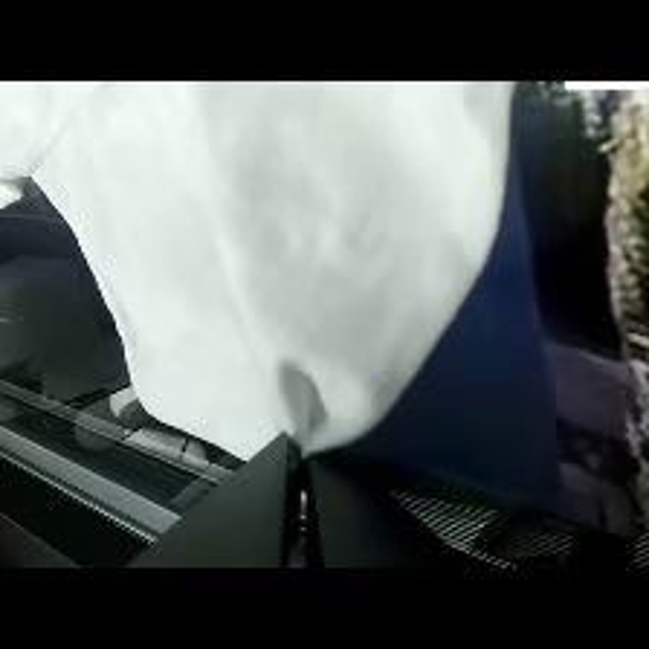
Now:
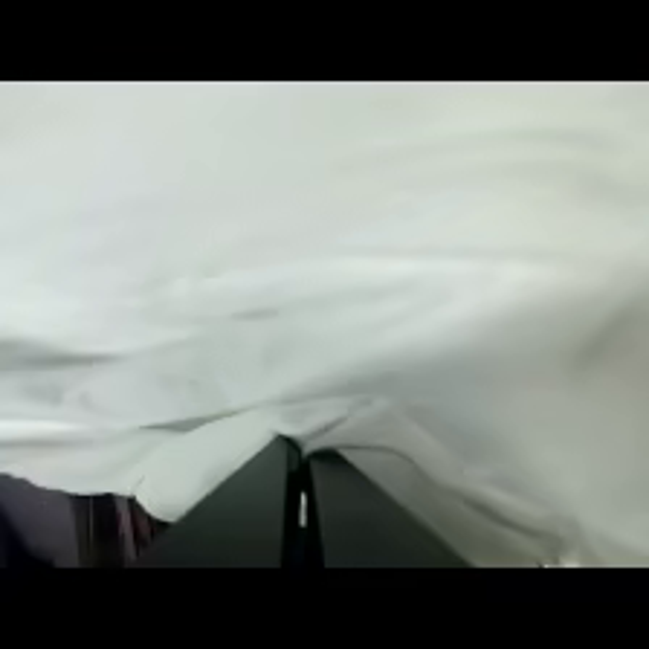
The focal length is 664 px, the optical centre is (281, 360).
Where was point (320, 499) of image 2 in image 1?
on the gripper
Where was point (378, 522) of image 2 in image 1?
on the gripper
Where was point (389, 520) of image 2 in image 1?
on the gripper
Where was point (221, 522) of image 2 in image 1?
on the gripper
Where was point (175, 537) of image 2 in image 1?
on the gripper
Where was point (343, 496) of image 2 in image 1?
on the gripper
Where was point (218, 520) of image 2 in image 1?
on the gripper
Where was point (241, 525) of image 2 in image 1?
on the gripper
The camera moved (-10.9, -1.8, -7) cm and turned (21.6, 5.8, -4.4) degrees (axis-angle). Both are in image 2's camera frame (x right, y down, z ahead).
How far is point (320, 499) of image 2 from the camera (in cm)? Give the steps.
Match in image 1: it moves with the camera, so can't triangulate
Depth by eye ≈ 12.5 cm
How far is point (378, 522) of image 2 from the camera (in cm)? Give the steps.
Match in image 1: it moves with the camera, so can't triangulate
Depth by eye ≈ 11.2 cm
